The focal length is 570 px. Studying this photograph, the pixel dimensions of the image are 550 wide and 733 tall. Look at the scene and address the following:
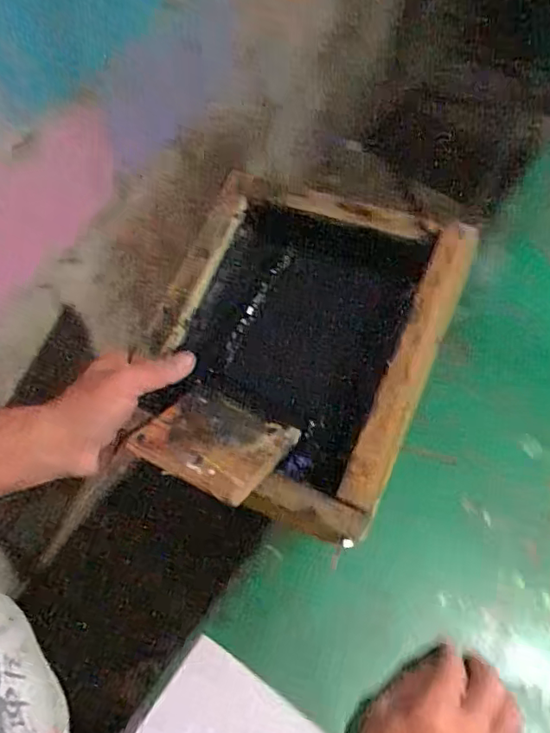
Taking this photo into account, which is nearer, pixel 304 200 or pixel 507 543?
pixel 304 200

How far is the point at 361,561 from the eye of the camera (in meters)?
0.566

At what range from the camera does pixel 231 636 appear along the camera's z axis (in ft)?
1.730

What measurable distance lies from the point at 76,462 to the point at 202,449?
0.387 feet

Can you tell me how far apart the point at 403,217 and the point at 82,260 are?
0.643 meters

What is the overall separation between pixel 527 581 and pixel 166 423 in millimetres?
395

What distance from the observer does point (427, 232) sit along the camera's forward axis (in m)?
0.468

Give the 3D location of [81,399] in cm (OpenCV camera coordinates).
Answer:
(-15.6, 2.7, 46.1)

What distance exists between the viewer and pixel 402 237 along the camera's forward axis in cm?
48.4

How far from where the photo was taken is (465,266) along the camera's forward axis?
1.505 feet

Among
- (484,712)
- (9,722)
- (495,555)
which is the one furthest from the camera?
(495,555)

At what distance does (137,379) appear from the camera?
469 mm

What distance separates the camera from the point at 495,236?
0.710 m

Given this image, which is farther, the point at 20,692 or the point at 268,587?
the point at 268,587

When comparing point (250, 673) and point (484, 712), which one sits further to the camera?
point (250, 673)

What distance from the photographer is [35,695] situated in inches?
15.96

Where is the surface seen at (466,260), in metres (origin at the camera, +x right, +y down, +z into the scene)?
(0.153, -0.085, 0.458)

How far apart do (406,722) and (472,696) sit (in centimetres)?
5.8

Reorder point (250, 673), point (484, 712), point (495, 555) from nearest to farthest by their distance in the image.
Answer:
point (484, 712)
point (250, 673)
point (495, 555)

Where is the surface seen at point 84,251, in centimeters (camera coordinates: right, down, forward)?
(-31.4, -19.0, 93.9)

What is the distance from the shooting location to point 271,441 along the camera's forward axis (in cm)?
45.0

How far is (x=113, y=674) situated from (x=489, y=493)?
1.333 feet
